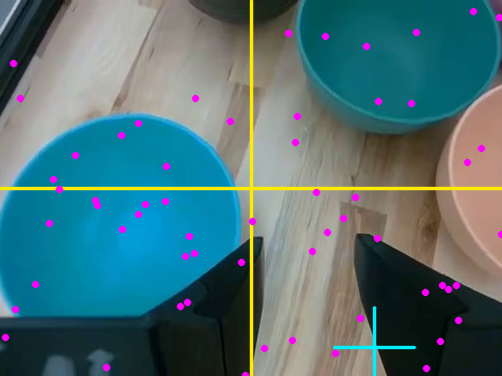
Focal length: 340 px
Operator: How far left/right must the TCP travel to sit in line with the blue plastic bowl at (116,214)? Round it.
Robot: 14 cm to the left.
